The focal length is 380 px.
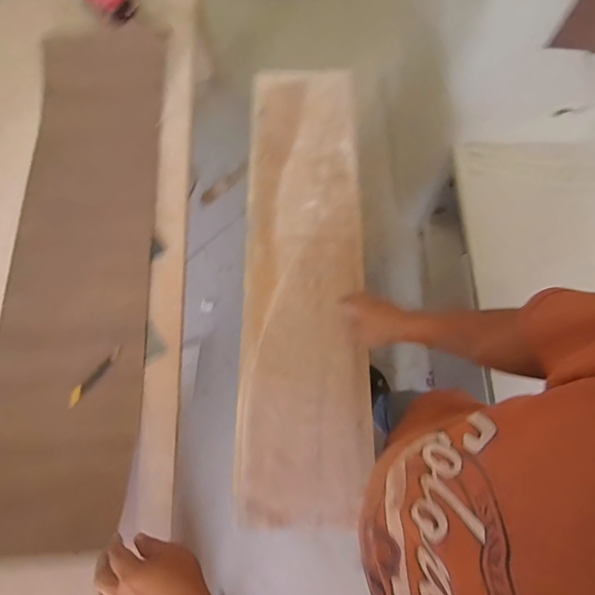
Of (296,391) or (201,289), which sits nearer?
(296,391)

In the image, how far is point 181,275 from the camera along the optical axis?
27.94 inches

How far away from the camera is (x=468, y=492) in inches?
11.93

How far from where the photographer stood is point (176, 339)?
0.672 m

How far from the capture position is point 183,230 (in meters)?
0.738

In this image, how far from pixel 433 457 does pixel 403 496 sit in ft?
0.159

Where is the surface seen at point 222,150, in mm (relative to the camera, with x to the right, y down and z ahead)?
(-379, -740, 1925)

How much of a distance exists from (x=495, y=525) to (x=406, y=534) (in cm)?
11.7

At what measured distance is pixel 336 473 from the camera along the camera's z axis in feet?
2.120

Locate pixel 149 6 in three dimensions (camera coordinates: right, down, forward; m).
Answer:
(-0.380, -0.747, 0.978)

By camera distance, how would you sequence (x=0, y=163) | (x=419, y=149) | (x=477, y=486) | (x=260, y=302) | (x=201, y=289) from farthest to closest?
1. (x=419, y=149)
2. (x=201, y=289)
3. (x=0, y=163)
4. (x=260, y=302)
5. (x=477, y=486)

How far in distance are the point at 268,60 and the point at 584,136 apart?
6.493 feet

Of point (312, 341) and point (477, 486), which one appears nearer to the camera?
point (477, 486)

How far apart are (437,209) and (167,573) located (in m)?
1.310

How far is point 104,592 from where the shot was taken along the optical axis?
421 millimetres

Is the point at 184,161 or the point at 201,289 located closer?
the point at 184,161

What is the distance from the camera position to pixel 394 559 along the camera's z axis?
0.359 m

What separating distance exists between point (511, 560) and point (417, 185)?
6.039ft

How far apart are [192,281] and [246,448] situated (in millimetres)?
938

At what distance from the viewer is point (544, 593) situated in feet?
0.714

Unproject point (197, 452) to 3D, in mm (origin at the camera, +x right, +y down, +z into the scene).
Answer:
(-349, 544, 1334)

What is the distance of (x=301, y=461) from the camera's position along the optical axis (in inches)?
25.69

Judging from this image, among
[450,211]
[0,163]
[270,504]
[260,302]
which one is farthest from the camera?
[450,211]
